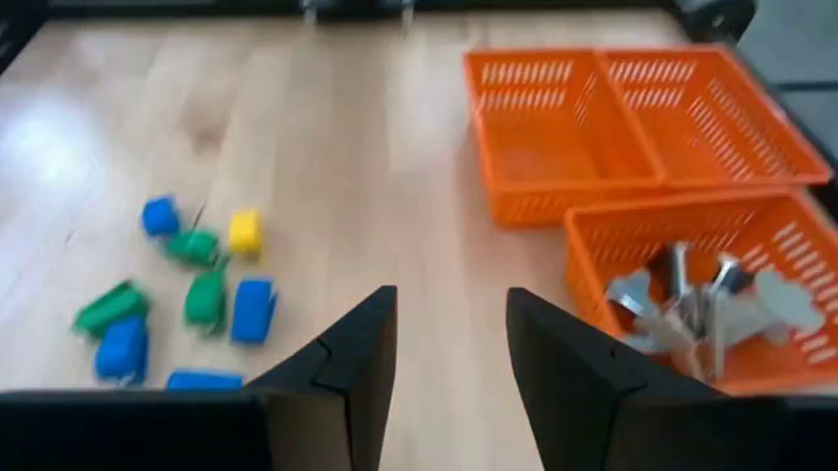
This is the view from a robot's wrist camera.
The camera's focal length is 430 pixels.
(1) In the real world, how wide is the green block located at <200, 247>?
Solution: Width-wise, the green block located at <200, 247> comes in at 2 cm.
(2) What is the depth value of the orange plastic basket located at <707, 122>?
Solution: By my estimate, the orange plastic basket located at <707, 122> is 36 cm from the camera.
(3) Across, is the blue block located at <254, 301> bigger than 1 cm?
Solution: yes
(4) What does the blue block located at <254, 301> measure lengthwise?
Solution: End to end, the blue block located at <254, 301> spans about 4 cm.
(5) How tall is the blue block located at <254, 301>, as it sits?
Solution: As it sits, the blue block located at <254, 301> is 2 cm tall.
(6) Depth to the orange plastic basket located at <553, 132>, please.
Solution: The orange plastic basket located at <553, 132> lies at roughly 37 cm from the camera.
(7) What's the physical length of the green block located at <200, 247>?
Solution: The longest side of the green block located at <200, 247> is approximately 4 cm.
